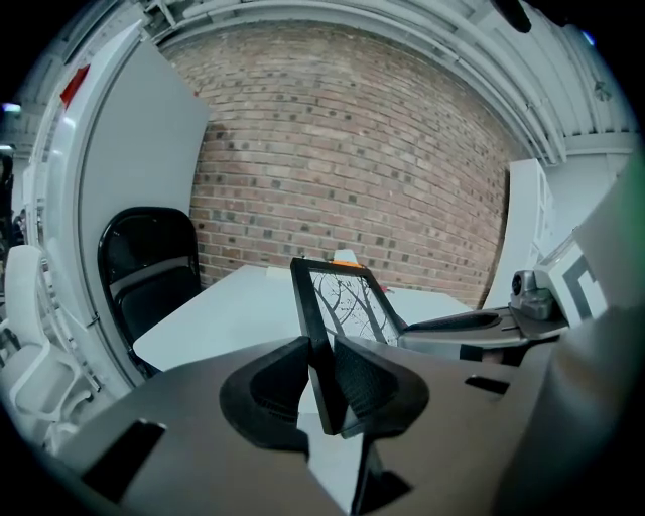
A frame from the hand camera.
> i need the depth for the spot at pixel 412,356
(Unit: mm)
65 mm
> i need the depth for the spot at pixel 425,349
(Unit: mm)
100 mm
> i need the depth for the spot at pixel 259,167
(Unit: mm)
623 mm
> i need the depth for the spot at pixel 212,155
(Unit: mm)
581 mm
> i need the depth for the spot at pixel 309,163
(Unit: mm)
638 mm
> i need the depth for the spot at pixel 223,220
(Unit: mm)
662 mm
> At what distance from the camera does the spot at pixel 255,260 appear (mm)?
720 mm
